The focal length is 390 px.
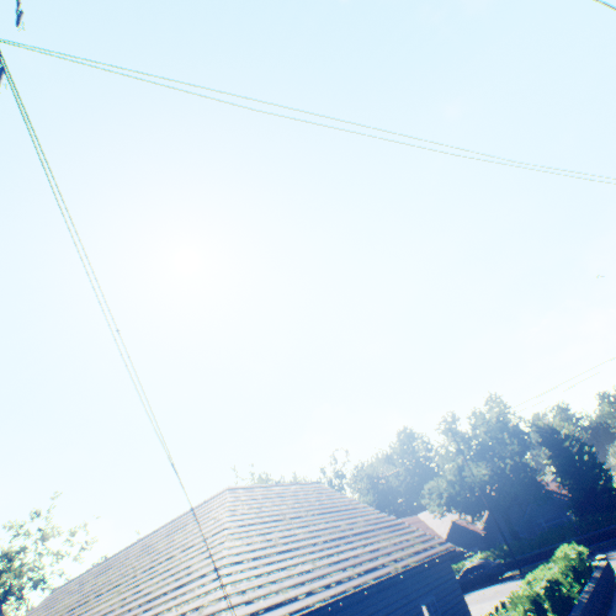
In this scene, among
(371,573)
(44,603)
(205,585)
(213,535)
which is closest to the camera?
(205,585)

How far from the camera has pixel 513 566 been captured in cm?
3367

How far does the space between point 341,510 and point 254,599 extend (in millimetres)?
7931

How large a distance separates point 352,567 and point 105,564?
13691 mm

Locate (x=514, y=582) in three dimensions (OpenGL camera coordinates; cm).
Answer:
(1481, -1954, -2773)

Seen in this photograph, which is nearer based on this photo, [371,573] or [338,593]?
[338,593]

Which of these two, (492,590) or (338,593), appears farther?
(492,590)

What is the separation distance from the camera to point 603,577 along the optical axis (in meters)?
16.5

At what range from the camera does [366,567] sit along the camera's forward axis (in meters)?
11.2

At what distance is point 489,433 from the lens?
3695 centimetres

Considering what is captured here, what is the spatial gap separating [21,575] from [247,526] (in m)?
52.0

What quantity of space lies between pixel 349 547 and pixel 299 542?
1.67 m

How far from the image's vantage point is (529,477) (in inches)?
1324

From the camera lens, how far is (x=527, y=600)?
11.4m

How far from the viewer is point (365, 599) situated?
10194 mm

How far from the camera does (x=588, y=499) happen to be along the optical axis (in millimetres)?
33420

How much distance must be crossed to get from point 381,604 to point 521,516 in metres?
41.4

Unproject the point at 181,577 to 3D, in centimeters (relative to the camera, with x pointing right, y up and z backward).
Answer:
(-339, -726, -1076)

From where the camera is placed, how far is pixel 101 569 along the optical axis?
59.3ft

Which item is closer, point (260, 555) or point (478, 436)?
point (260, 555)

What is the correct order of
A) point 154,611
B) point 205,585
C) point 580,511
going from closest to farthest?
point 205,585, point 154,611, point 580,511

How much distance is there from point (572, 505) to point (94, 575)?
124ft

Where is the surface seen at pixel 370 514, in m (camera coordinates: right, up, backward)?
(2.58, -8.43, -16.09)
